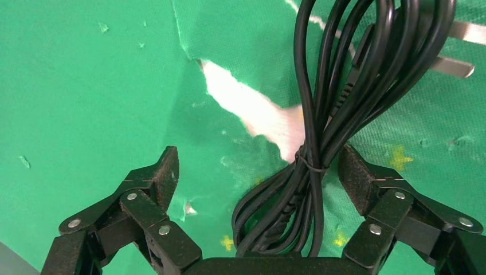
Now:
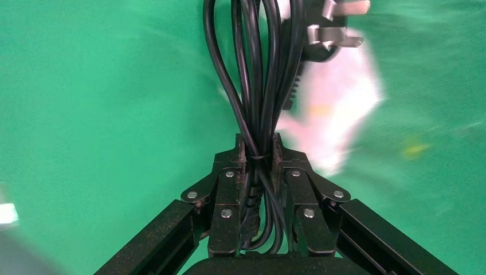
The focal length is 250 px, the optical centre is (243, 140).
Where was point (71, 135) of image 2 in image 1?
[18, 134]
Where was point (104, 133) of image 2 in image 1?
[54, 133]
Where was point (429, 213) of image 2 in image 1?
hidden
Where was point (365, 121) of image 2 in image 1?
hidden
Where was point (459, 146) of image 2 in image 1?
[442, 157]
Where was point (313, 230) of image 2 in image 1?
on the gripper
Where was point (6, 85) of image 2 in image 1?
out of view
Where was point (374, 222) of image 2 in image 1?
on the gripper
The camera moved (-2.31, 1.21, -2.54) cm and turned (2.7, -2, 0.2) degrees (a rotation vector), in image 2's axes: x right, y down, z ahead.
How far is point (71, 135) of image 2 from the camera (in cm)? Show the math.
In image 1: (18, 134)
Lens distortion: small
Without the rotation = (18, 134) rotated by (-2.7, 2, -0.2) degrees = (33, 147)
Disparity in x = 33 − 71 = -38 px
Pixels from centre = 33 − 243 = -210 px
Depth = (focal length × move right − pixels from centre × move ahead) / disparity = (250 × (-2.31) − (-210) × (-2.54)) / (-38) = (-577.5 − 533.4) / (-38) = -1110.9 / (-38) = 29.2 cm
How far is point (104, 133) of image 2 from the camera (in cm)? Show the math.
In image 1: (54, 133)
Lens distortion: small
Without the rotation = (54, 133) rotated by (-2.7, 2, -0.2) degrees = (67, 145)
Disparity in x = 67 − 104 = -37 px
Pixels from centre = 67 − 243 = -176 px
Depth = (focal length × move right − pixels from centre × move ahead) / disparity = (250 × (-2.31) − (-176) × (-2.54)) / (-37) = (-577.5 − 447.04) / (-37) = -1024.54 / (-37) = 27.7 cm
